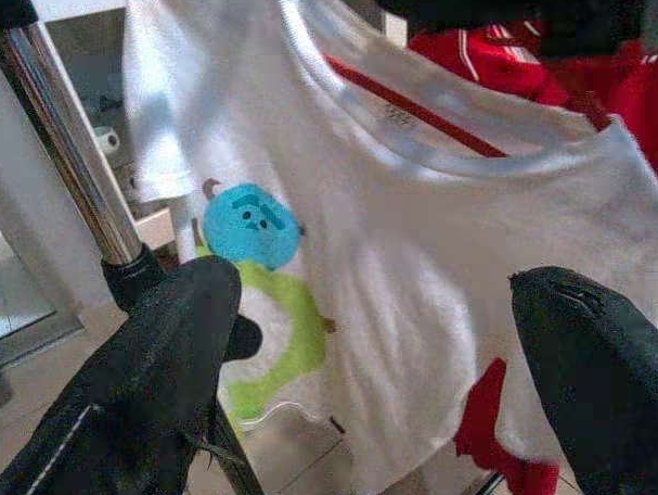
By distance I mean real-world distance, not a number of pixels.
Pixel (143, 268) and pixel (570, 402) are 220 millimetres apart.
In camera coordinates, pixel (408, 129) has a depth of 267 millimetres.
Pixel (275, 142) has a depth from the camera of 348 millimetres.
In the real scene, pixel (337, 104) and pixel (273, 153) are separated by 94 millimetres, point to point.
